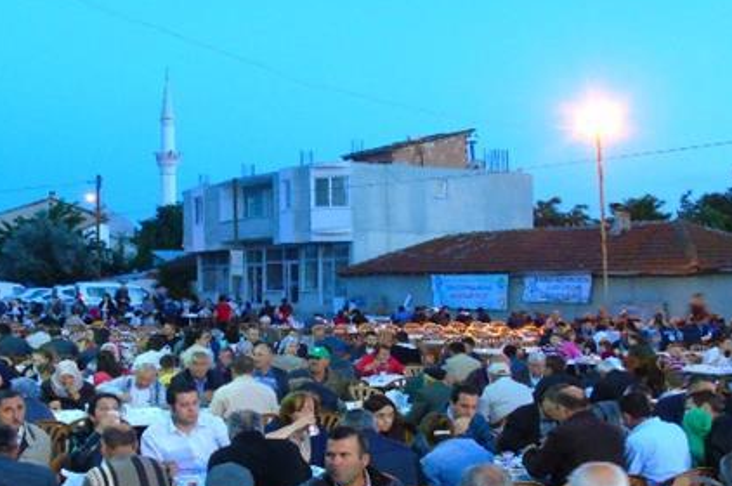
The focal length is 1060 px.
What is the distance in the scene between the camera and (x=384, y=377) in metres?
13.8

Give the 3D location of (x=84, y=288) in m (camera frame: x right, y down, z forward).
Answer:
(-11.64, 1.90, 43.54)

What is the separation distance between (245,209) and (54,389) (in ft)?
118

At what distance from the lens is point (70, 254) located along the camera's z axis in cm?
6136

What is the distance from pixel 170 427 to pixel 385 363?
7771mm

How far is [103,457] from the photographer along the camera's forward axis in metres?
6.25

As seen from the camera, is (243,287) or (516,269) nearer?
(516,269)

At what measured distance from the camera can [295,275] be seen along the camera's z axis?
45.4 meters

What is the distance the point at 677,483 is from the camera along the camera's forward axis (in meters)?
6.94

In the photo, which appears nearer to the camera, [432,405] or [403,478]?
[403,478]

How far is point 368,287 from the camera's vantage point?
41.1m

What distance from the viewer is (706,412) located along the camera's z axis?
28.5ft

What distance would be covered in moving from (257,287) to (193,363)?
35.9 metres

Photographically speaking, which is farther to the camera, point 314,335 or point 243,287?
point 243,287

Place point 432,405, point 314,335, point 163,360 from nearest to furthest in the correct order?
point 432,405 < point 163,360 < point 314,335

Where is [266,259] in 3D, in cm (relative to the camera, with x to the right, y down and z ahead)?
(-442, 74, 4692)

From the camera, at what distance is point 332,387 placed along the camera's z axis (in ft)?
38.4

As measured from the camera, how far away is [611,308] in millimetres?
32404

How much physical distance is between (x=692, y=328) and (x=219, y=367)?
38.7ft

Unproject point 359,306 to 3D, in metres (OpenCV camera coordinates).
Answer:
(-0.24, 2.46, 41.18)

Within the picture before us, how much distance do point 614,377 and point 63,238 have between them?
54659 mm

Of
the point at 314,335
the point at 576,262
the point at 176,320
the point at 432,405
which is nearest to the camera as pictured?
the point at 432,405

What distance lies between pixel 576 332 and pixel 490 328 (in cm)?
386
